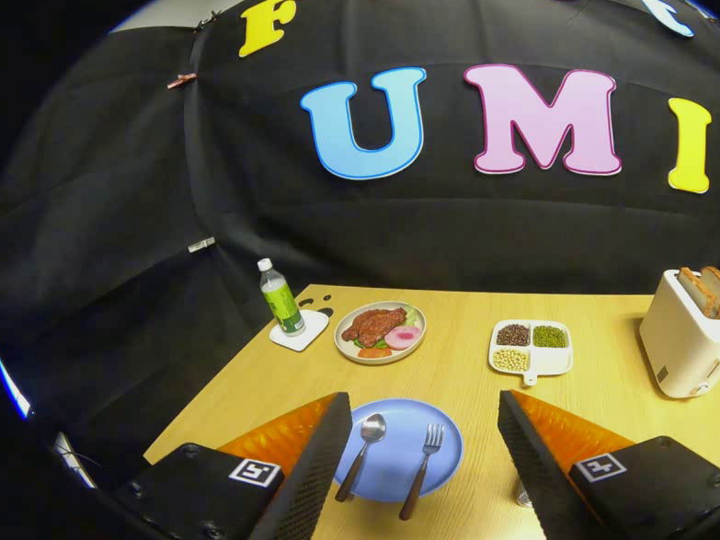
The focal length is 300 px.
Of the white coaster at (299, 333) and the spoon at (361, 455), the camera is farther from the white coaster.
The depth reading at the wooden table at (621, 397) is 29.7 cm.
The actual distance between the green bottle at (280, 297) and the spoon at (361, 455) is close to 43.8 cm.
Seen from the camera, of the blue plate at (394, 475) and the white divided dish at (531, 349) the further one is the white divided dish.
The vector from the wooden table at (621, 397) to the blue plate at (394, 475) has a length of 37.7 cm.
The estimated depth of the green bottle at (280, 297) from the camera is 68.0 cm.
